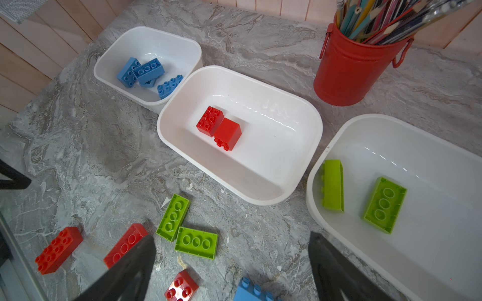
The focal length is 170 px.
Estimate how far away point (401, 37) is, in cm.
19.2
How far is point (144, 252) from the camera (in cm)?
8.4
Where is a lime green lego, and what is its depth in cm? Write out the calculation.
Position in the image: (382, 210)
Edge pixels: (375, 226), (394, 183)
Size in the image = √((394 − 375)² + (226 − 183)²) = 47 px
Actual size ≈ 6.4 cm
Distance from the camera = focal length × actual size ÷ size in the image = 170 × 6.4 ÷ 47 = 23.1 cm
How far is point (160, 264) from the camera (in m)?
0.267
